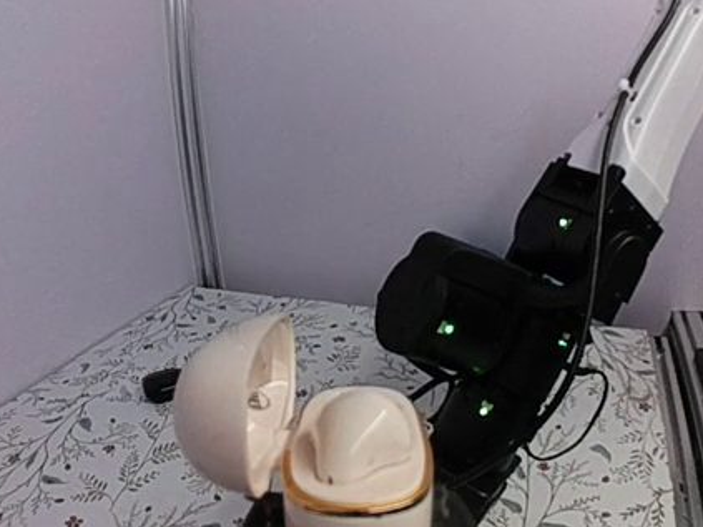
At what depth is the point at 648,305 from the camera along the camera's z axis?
707mm

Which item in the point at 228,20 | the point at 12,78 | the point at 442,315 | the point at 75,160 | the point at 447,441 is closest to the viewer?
the point at 442,315

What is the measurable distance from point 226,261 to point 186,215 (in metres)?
0.105

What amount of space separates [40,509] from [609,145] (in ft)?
1.744

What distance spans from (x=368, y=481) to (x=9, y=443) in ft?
1.958

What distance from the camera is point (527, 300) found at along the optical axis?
0.306 metres

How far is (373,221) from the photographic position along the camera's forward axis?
0.818 meters

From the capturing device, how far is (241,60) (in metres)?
0.807

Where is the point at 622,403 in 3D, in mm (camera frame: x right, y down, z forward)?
(277, 147, 528)

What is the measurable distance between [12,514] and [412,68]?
0.690 metres

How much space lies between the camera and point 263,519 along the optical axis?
0.273 feet

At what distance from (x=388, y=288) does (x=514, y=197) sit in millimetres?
458

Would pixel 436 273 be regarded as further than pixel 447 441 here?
No

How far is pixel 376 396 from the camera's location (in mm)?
82

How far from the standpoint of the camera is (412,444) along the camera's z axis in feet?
0.261

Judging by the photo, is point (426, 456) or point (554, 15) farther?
point (554, 15)

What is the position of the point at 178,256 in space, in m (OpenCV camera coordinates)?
(-0.282, -0.009, 0.898)

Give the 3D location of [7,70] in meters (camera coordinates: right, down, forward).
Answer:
(-0.402, -0.218, 0.550)

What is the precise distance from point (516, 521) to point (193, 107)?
74.3 centimetres

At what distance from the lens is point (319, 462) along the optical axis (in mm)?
75

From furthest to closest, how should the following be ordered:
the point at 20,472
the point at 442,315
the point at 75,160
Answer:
the point at 75,160
the point at 20,472
the point at 442,315

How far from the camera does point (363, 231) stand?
83.1 centimetres

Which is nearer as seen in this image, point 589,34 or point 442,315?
point 442,315
